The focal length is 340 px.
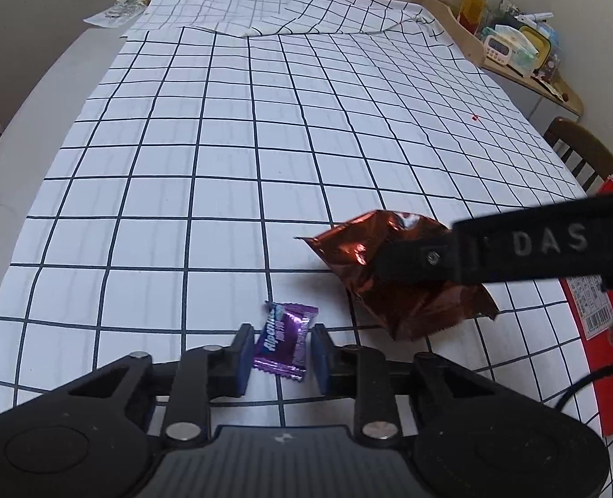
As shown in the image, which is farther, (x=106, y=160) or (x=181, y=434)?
(x=106, y=160)

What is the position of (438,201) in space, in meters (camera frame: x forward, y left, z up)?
(0.281, -0.118, 0.042)

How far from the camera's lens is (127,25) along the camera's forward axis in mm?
394

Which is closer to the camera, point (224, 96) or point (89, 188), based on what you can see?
point (89, 188)

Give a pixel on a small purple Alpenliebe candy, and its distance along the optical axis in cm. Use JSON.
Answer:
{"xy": [284, 341], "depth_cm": 15.9}

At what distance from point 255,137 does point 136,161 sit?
0.334ft

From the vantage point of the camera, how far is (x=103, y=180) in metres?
0.209

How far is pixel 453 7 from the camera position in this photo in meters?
0.656

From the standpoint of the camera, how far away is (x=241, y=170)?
24.5 centimetres

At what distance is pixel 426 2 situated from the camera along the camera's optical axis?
706 mm

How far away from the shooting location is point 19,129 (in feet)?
0.723

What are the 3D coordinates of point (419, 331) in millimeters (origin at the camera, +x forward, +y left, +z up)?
(164, -59, -43)

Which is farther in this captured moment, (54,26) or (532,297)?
(54,26)

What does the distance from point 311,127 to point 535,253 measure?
0.248 metres

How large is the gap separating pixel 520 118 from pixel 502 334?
50.8 cm

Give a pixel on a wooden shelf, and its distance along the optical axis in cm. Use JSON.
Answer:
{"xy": [471, 45], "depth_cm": 61.6}

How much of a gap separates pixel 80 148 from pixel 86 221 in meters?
0.085

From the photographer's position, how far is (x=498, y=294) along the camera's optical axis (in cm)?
23.4

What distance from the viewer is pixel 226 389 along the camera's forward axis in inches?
3.79

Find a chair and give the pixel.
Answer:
(582, 150)
